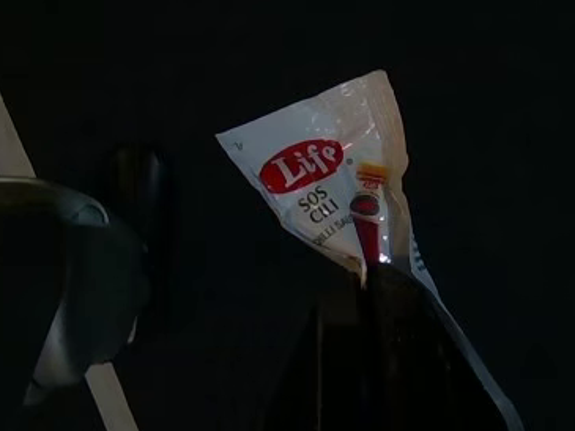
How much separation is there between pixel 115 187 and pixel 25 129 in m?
0.105

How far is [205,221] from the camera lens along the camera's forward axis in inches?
24.36

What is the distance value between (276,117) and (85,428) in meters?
0.611

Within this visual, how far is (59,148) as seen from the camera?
1.982ft

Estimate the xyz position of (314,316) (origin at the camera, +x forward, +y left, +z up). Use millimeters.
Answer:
(94, -4, -15)

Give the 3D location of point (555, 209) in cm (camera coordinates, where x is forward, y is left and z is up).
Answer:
(62.3, -26.7, 0.6)

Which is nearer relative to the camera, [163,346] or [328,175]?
[328,175]

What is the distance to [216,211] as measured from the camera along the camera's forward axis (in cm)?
61.8

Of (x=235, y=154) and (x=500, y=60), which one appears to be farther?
(x=500, y=60)

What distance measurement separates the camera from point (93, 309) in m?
0.278

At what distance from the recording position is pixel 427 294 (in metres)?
0.095

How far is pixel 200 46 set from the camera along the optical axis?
588mm

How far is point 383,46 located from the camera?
0.591 m

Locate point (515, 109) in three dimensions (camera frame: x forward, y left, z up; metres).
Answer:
(0.604, -0.222, 0.103)

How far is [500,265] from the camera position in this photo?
63.0 centimetres

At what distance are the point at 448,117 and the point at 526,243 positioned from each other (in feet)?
0.495

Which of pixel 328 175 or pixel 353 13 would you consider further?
pixel 353 13

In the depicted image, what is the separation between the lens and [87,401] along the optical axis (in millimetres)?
651

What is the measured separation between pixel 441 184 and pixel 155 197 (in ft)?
0.900

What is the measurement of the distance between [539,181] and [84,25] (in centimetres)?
46.1

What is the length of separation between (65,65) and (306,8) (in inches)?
9.10
